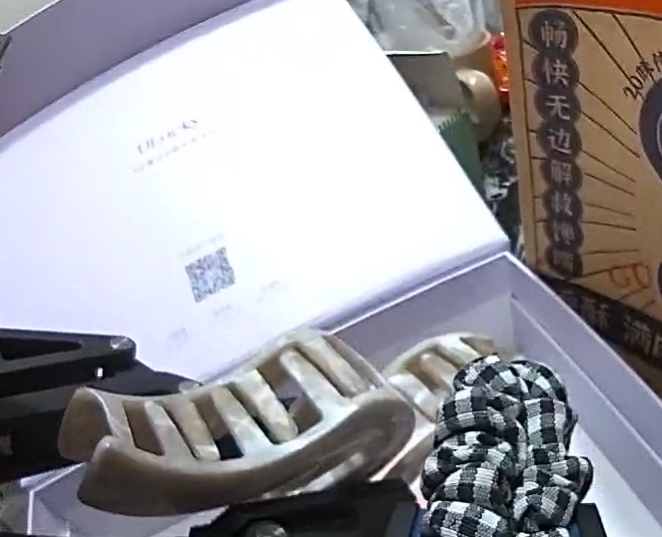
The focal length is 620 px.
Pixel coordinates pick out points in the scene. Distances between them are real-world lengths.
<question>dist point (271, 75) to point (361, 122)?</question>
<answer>They're about 6.2 cm apart.</answer>
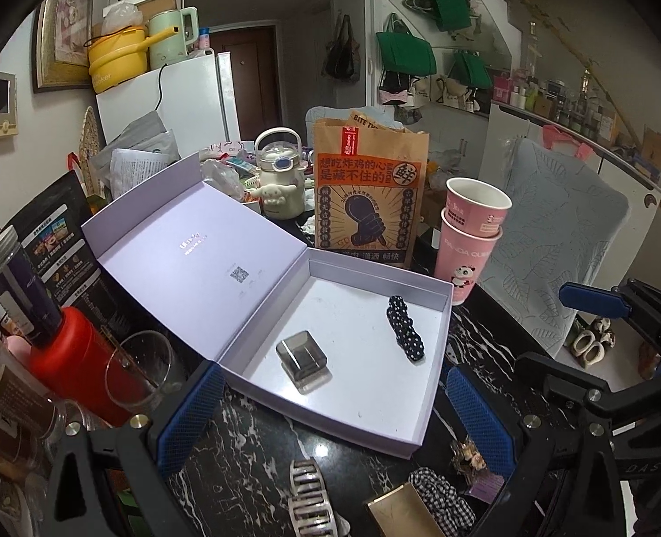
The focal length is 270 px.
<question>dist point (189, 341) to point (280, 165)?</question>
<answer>They're about 36.4 cm apart.</answer>
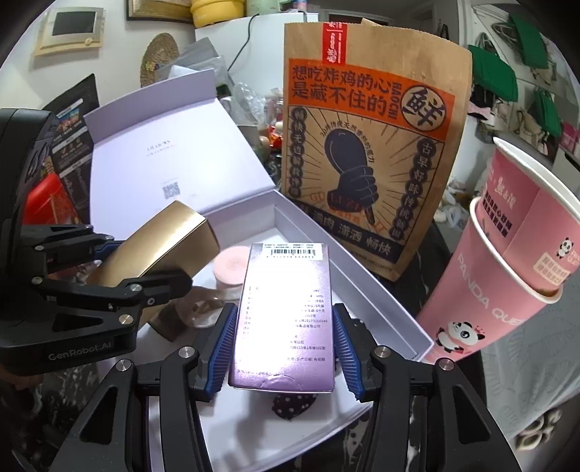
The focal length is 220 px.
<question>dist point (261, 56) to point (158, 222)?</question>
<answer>They're about 87.9 cm apart.</answer>
